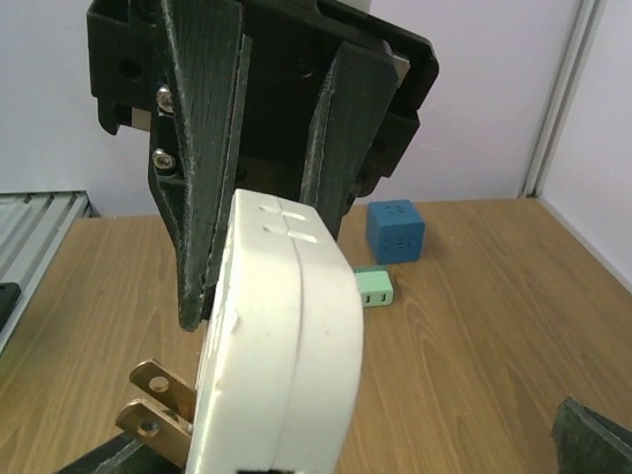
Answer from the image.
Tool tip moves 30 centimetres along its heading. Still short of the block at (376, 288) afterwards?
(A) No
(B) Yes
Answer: B
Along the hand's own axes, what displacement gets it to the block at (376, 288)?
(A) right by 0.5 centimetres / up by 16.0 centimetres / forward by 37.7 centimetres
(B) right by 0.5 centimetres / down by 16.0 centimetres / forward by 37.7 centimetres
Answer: B
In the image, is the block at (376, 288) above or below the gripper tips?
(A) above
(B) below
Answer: A
